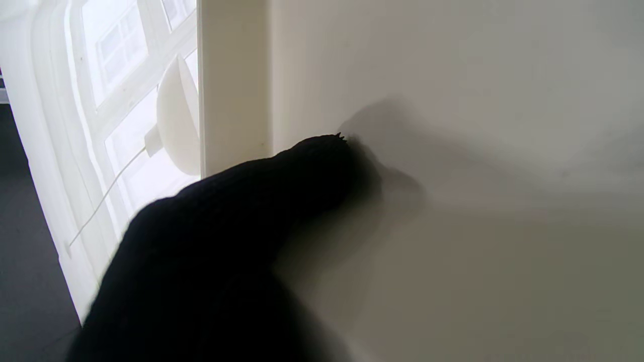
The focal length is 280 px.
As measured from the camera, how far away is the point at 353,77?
4.39 inches

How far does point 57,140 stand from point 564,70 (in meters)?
0.624

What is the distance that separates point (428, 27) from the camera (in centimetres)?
9.0

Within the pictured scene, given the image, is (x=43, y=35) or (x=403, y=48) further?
(x=43, y=35)

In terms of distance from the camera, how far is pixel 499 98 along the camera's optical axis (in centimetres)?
7.9

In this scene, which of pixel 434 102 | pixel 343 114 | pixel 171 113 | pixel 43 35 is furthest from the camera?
pixel 43 35

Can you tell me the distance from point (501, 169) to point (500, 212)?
0.013 metres

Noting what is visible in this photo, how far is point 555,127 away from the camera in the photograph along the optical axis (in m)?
0.071

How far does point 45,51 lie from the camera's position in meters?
0.479

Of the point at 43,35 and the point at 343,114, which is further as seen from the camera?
the point at 43,35

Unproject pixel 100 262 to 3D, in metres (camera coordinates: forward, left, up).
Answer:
(0.402, 0.316, -0.115)

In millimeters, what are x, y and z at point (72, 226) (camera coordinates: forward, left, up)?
(452, 403, -69)

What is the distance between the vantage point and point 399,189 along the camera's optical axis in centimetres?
10.2

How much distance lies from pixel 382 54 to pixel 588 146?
6.8 centimetres

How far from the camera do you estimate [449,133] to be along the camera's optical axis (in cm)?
8.9

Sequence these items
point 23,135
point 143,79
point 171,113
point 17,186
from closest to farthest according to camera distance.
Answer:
point 171,113, point 143,79, point 23,135, point 17,186

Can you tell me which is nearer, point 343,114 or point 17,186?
point 343,114

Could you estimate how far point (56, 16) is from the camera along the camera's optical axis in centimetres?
46.7

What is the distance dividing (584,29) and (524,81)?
0.016 meters

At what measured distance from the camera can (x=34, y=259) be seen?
1669 millimetres

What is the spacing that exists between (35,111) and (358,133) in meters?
0.677

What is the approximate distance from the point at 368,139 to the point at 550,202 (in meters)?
0.060

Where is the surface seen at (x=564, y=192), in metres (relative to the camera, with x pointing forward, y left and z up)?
(0.072, -0.066, -0.002)
